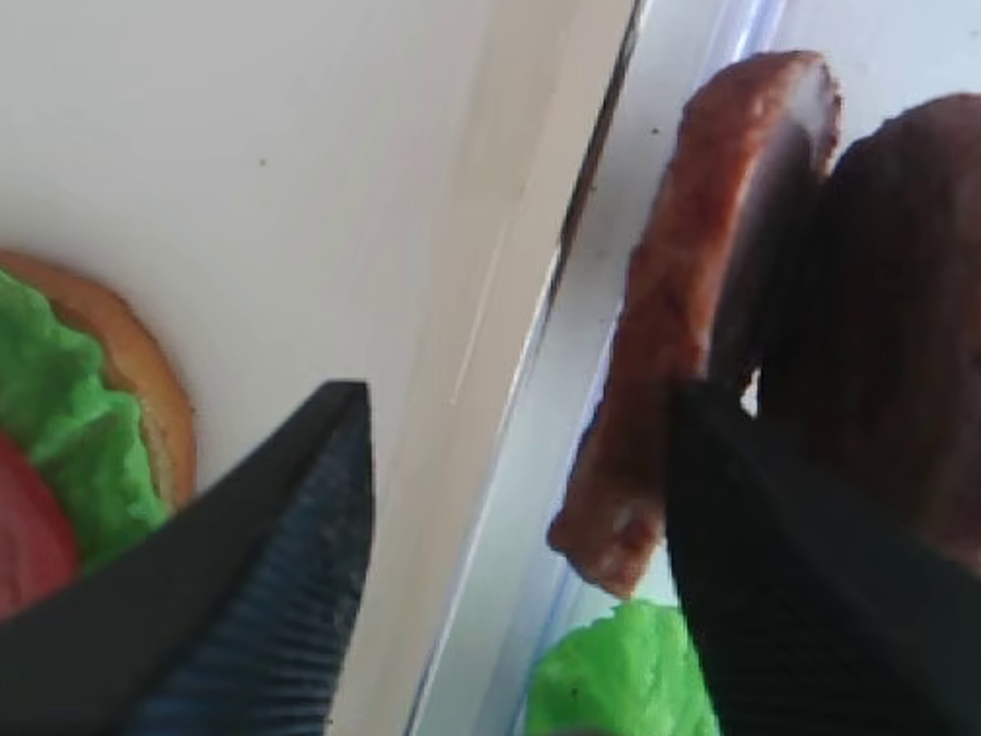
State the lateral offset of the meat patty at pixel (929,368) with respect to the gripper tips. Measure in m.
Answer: 0.051 m right.
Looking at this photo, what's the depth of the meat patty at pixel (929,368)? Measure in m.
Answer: 0.120 m.
